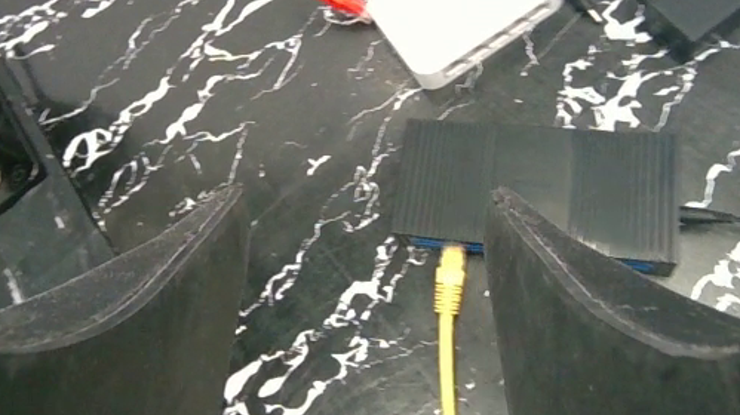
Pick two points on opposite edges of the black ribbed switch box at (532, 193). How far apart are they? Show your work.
True size ≈ 13.9 cm
Opposite edges: (396, 183), (677, 205)
Size in pixels = √((677 - 396)² + (205 - 183)²) = 282 px
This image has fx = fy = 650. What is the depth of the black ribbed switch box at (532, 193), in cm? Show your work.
Depth = focal length · true size / size in pixels = 650 · 13.9 / 282 = 32.0 cm
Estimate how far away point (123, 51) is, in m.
0.469
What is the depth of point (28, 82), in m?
0.482
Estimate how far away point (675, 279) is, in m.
0.314
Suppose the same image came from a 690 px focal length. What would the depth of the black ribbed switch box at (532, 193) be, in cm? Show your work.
Depth = focal length · true size / size in pixels = 690 · 13.9 / 282 = 34.0 cm
